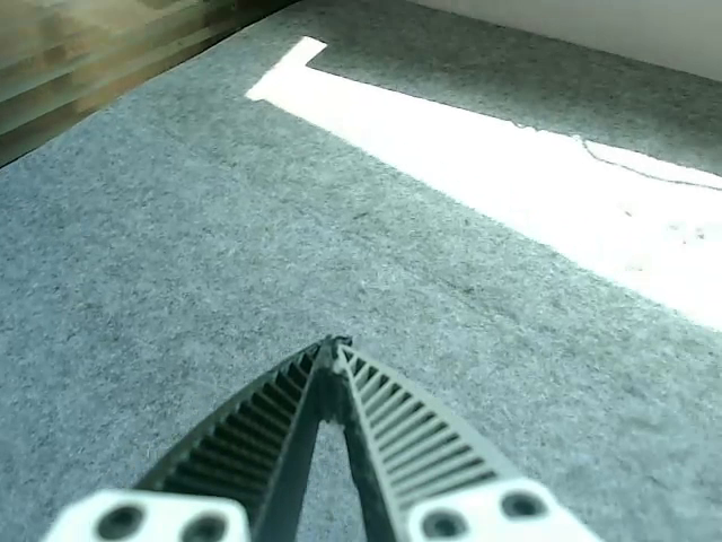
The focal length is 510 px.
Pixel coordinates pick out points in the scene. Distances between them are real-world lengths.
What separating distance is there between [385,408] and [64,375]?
226mm

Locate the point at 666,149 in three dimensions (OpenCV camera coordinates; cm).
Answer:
(20.9, -8.3, 34.9)

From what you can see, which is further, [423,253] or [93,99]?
[93,99]

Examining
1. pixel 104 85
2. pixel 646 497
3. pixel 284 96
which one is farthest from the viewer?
pixel 104 85

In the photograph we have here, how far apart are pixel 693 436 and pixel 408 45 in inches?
15.02

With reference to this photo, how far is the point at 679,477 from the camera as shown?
21.3cm

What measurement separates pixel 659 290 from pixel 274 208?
23.3 cm

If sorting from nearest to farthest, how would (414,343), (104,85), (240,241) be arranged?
(414,343) → (240,241) → (104,85)

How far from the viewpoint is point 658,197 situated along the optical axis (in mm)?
320

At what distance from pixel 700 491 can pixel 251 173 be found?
311mm

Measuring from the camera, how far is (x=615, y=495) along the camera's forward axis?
21.1 cm

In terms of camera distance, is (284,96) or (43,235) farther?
(284,96)

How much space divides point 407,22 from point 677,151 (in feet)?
0.908

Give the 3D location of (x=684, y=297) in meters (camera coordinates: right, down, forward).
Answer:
(0.172, 0.014, 0.271)

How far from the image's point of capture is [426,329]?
0.269 m

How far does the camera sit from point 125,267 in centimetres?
31.1

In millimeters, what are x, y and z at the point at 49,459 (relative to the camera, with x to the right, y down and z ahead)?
(-145, 87, 236)

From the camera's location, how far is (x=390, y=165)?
35.8cm

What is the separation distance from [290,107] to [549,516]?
38.7cm

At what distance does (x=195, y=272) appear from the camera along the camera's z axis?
0.305 meters

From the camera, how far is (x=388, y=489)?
8.4cm

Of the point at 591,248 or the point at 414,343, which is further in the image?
the point at 591,248

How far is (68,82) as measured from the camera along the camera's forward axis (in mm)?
447
